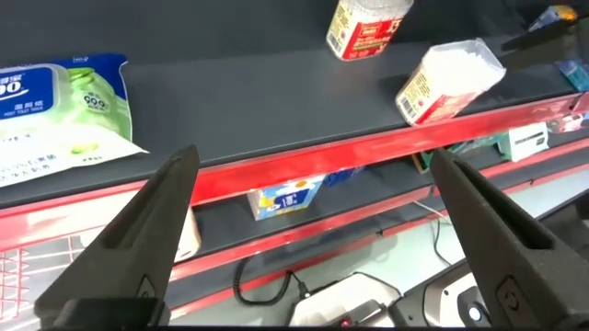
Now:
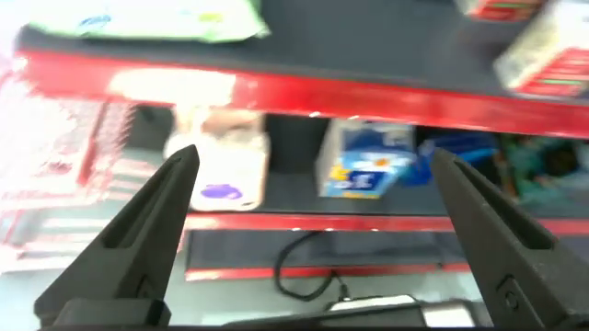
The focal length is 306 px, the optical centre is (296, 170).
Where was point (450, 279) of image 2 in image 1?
[392, 240]
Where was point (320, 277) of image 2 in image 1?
[279, 279]
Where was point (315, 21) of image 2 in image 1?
[196, 106]
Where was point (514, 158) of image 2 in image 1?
hidden
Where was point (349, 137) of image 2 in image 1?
hidden
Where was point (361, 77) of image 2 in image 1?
[253, 155]
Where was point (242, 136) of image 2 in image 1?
hidden
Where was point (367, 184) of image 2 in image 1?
[294, 201]
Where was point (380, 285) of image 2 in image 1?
[334, 267]
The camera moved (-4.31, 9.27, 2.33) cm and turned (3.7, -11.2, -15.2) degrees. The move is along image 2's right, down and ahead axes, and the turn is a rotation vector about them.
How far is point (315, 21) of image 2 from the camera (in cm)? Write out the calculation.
Same point in image 1: (196, 106)
Lens distortion: small
With the camera's turn undone = (196, 106) rotated by (-3.7, 11.2, 15.2) degrees = (276, 113)
Parallax in y = 113 − 21 = 92 px
Pixels from centre = 113 − 170 = -57 px
Depth = (focal length × move down − pixels from centre × move ahead) ÷ parallax = (306 × 9.27 − (-57) × 2.33) ÷ 92 = (2836.62 − (-132.81)) ÷ 92 = 2969.43 ÷ 92 = 32.3 cm
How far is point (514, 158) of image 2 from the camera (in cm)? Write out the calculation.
Same point in image 1: hidden, so can't triangulate
Depth ≈ 77.0 cm
